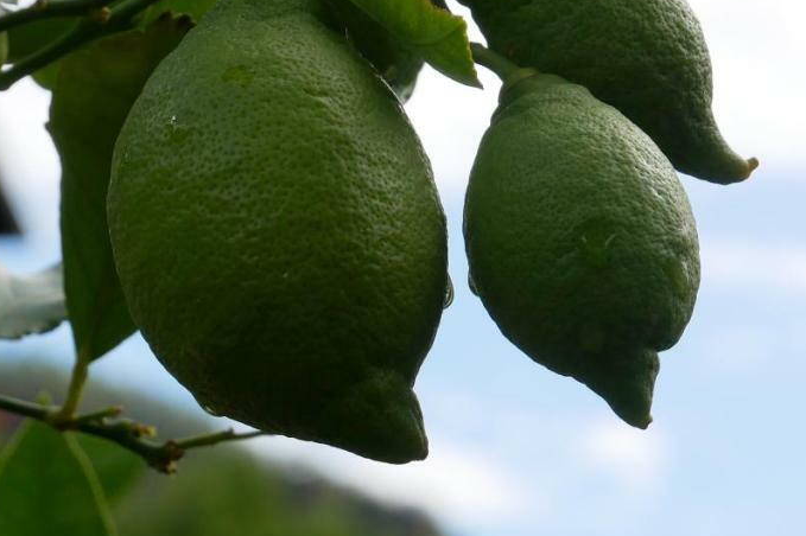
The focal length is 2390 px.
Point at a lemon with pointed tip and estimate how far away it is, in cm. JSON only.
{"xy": [281, 227], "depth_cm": 42.1}
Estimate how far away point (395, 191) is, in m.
0.435
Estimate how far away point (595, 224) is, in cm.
43.3
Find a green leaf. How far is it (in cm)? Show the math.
Location: (89, 165)
Edge pixels: (81, 356), (114, 37)
Apparent size = sqrt((114 - 81)^2 + (356 - 37)^2) = 321 px
Physical size ≈ 7.3 cm
Distance from the camera = focal length * physical size / apparent size = 2390 * 7.3 / 321 = 54.4 cm
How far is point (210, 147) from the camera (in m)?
0.431
